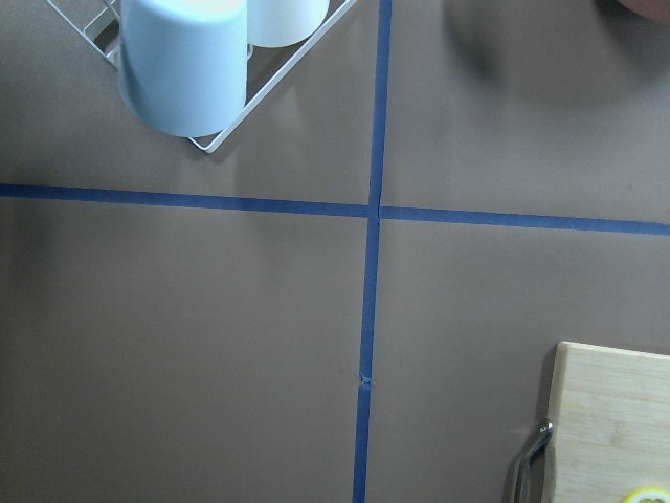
What is the distance between the camera and the spot at (x=501, y=284)? No need to be exact.
roughly 39 cm
Distance between the spot at (x=191, y=255) and the spot at (x=587, y=429) please
No need to be exact.
roughly 33 cm
How far away does the spot at (x=191, y=255) sit from the point where this was shot? No need to be exact.
roughly 38 cm
Estimate depth: the spot at (x=324, y=281). No need to be exact.
roughly 38 cm
Has the spot at (x=520, y=407) got more than 20 cm of space between it and the camera?
yes
In this picture, how far from the camera is the spot at (x=186, y=394)? No need to be exact.
roughly 38 cm
How far is the spot at (x=353, y=170) from where the picture was taken? No need to be exact.
roughly 38 cm
